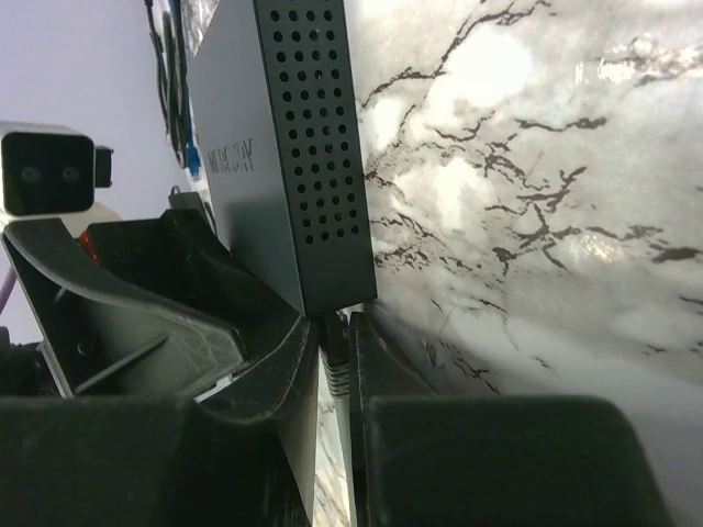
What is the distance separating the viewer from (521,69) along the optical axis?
71 mm

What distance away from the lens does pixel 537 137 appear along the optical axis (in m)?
0.071

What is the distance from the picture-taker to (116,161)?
615 mm

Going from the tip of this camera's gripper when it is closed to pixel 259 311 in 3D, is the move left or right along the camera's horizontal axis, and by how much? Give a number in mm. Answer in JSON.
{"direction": "left", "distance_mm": 37}

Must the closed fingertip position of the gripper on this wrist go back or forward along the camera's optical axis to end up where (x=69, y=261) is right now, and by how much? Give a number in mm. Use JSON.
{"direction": "forward", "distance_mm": 28}

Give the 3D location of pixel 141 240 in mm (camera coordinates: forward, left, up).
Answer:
(227, 113, 13)

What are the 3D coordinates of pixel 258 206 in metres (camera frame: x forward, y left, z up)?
(0.151, 0.034, 0.021)

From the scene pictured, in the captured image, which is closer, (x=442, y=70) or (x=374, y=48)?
(x=442, y=70)

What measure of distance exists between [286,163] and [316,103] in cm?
1.9

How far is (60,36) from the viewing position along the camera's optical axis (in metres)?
0.545

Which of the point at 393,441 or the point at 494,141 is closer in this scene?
the point at 393,441

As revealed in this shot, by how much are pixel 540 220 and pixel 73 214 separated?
9.91 inches

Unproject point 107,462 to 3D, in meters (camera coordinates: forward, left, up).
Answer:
(0.031, 0.018, -0.014)

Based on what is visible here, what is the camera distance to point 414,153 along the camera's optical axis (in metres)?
0.104

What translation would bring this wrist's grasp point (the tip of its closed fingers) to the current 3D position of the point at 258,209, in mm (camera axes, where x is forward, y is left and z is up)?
(3, 28, 40)

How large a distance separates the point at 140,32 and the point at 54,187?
47.2 centimetres

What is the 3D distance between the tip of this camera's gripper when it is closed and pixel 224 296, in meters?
0.081

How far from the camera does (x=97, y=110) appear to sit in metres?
0.585

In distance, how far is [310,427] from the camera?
0.353 feet

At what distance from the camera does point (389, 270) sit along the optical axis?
0.129m

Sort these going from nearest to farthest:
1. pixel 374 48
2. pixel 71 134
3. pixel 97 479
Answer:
pixel 97 479, pixel 374 48, pixel 71 134

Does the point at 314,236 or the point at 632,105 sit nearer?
the point at 632,105

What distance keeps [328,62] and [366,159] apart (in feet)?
0.094

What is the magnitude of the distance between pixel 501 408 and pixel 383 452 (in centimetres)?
1.0

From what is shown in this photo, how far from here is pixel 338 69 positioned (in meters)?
0.120

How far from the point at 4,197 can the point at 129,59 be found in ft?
1.558

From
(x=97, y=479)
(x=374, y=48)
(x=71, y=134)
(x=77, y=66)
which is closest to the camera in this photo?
(x=97, y=479)
